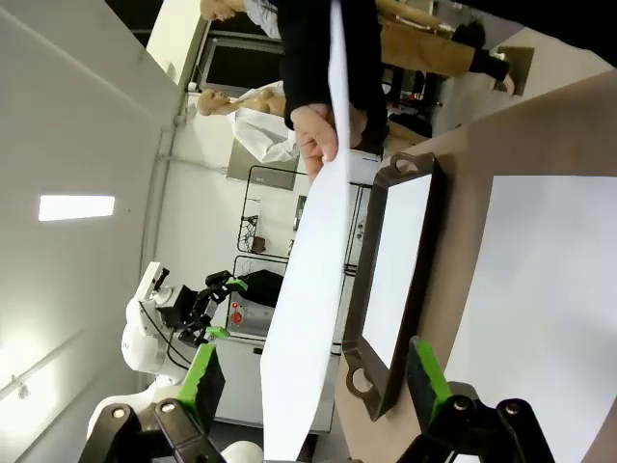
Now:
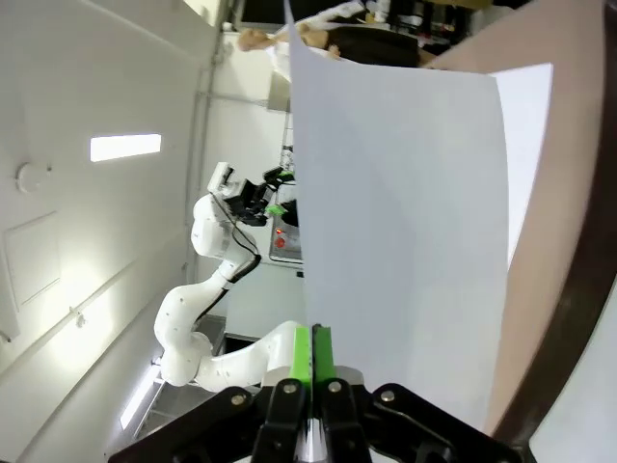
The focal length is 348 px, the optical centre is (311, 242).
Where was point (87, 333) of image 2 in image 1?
[30, 405]
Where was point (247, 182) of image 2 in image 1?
[183, 289]
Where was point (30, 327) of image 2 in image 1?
out of view
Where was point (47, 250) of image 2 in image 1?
out of view
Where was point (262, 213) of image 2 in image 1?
[202, 335]
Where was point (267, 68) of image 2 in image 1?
[228, 133]
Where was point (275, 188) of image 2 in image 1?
[220, 299]
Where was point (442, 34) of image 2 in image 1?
[410, 103]
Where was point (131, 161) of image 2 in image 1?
[82, 224]
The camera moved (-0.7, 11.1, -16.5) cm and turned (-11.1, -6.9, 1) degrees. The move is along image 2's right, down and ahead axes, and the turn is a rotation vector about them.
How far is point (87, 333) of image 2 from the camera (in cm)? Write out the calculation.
In image 1: (30, 405)
Lens distortion: too large to triangulate
Estimated depth ~ 225.7 cm
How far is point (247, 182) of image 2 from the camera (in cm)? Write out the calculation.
In image 1: (183, 289)
Lens distortion: too large to triangulate
Estimated depth ~ 79.3 cm
